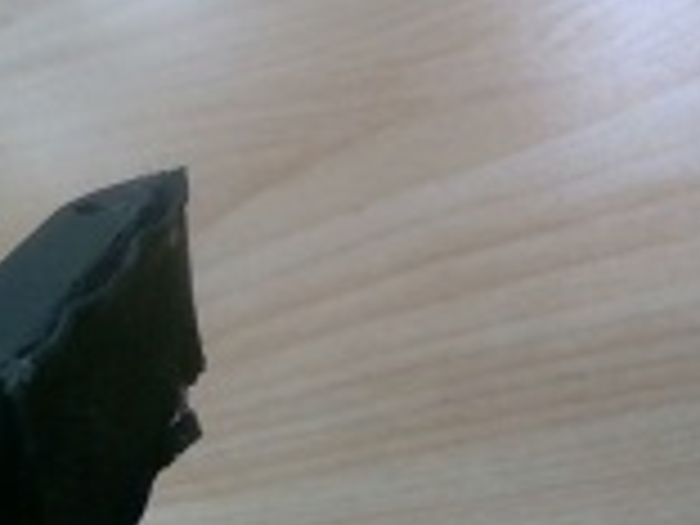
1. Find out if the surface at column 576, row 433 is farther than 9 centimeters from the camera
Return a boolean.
true
